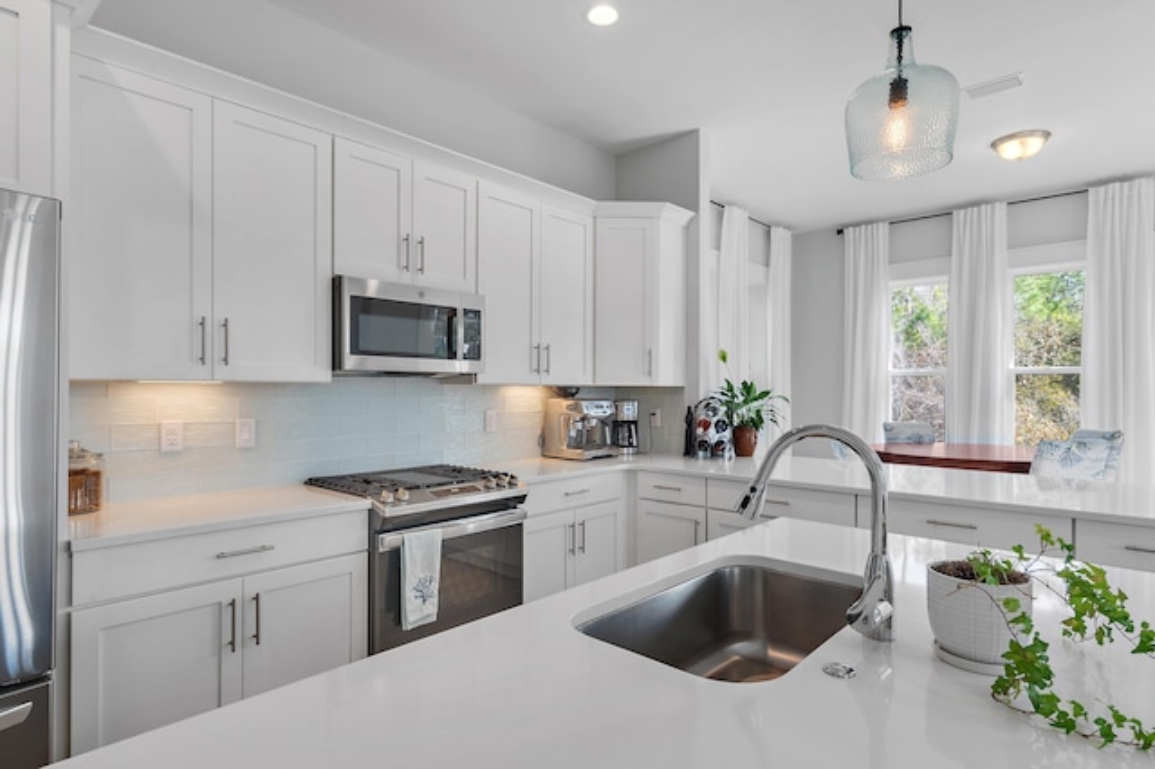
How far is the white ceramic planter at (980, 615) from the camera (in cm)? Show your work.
Edges: (962, 559), (962, 665)
True size ≈ 15.7 cm
Size in the image = 665 - 559 = 106 px
Focal length ≈ 640 px
Distance = focal length × true size / size in the image = 640 × 15.7 / 106 = 94.8 cm
